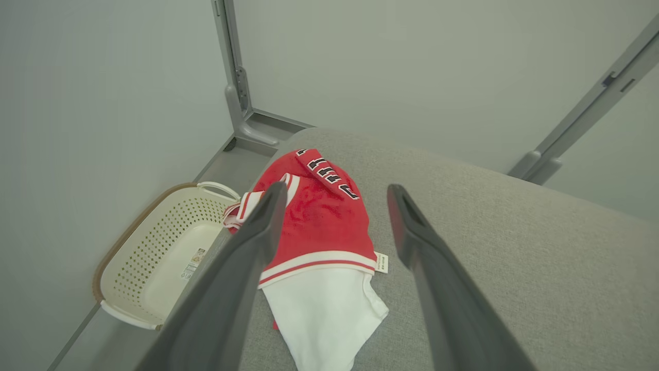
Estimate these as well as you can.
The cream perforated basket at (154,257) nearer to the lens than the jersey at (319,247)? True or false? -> false
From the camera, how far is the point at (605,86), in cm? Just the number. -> 56.5
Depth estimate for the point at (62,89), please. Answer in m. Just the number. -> 0.345
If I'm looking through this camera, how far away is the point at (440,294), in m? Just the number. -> 0.063
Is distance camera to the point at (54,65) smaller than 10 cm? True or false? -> false
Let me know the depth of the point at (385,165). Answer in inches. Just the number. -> 17.3
